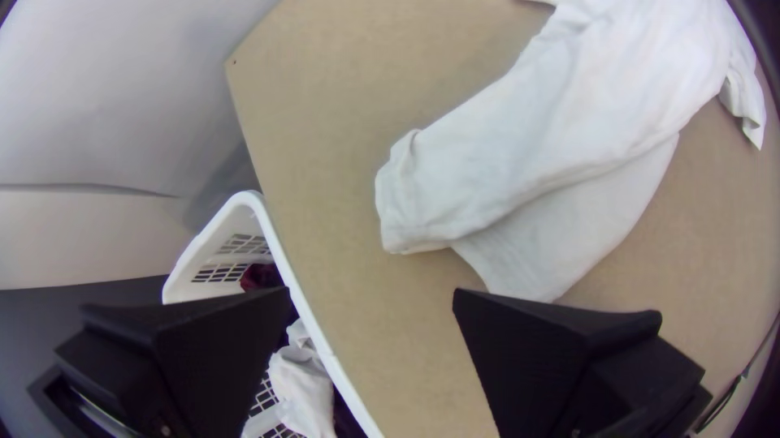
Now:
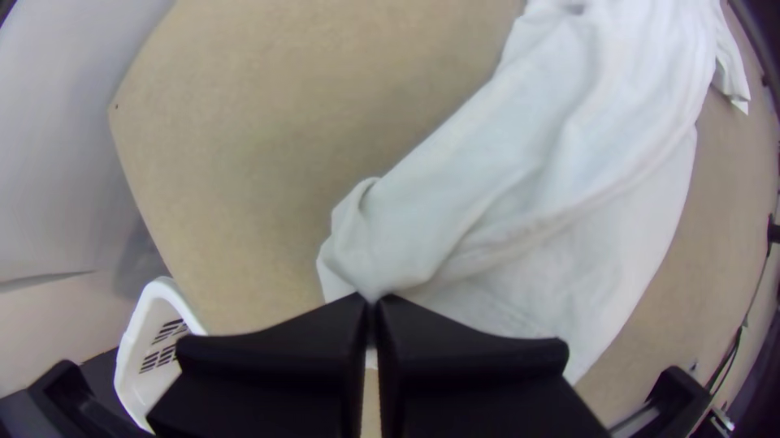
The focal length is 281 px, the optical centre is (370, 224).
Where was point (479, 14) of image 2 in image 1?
[511, 35]
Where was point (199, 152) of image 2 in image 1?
[305, 103]
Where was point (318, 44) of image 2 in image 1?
[399, 45]
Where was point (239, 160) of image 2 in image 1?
[334, 112]
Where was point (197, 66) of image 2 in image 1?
[311, 45]
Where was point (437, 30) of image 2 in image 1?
[478, 44]
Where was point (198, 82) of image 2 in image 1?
[311, 56]
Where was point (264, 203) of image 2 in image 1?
[346, 142]
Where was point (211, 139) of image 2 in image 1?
[316, 96]
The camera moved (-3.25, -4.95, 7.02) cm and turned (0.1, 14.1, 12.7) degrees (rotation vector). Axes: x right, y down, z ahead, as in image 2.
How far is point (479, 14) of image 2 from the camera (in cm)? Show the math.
Match in image 1: (511, 35)
Lens distortion: too large to triangulate
Estimated depth: about 13.0 cm
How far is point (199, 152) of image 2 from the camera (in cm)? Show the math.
Match in image 1: (305, 103)
Lens distortion: too large to triangulate
Estimated depth: about 17.7 cm
